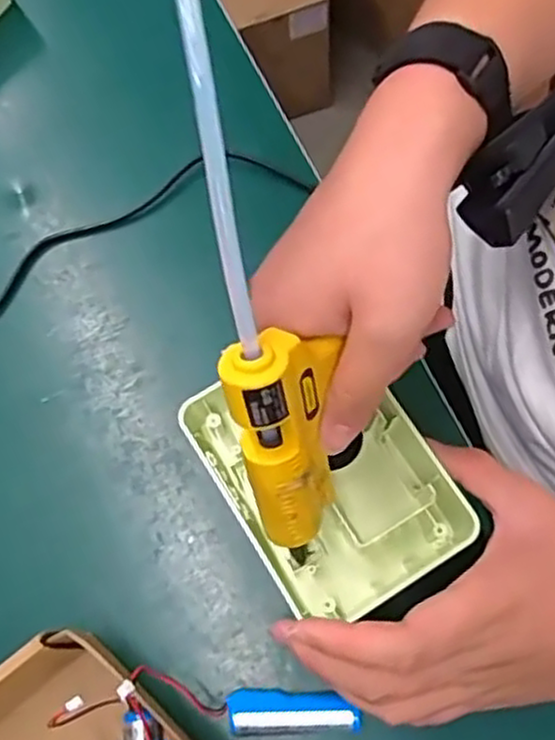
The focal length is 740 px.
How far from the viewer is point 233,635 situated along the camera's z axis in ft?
1.321

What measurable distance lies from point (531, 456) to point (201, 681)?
255 millimetres

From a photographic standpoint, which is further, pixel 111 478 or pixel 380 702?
pixel 111 478

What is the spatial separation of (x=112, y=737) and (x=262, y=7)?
101.6 centimetres

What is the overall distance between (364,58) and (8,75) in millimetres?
886

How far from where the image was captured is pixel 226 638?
40.2 cm

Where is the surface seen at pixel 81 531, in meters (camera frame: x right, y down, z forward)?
(-0.113, 0.093, 0.422)

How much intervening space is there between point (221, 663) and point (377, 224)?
0.248 m

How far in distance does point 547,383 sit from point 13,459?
0.317 m

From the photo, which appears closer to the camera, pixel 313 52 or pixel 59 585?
pixel 59 585

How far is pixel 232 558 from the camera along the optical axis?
415 millimetres

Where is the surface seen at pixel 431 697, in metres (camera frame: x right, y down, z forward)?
(0.072, 0.154, 0.344)

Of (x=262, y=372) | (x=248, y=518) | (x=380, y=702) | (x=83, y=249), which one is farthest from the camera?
(x=83, y=249)

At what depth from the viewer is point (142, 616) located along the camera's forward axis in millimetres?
409

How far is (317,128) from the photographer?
1.355m

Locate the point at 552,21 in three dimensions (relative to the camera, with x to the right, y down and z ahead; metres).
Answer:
(0.138, -0.174, 0.375)

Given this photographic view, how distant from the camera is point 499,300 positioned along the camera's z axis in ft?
1.542

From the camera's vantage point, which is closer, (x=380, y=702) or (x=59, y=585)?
(x=380, y=702)

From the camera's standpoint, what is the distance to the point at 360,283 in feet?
1.022

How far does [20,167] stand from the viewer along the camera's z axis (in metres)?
0.505

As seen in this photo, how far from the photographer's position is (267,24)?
3.625ft

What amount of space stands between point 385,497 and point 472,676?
0.108m

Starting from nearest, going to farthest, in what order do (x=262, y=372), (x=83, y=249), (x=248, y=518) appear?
(x=262, y=372) < (x=248, y=518) < (x=83, y=249)
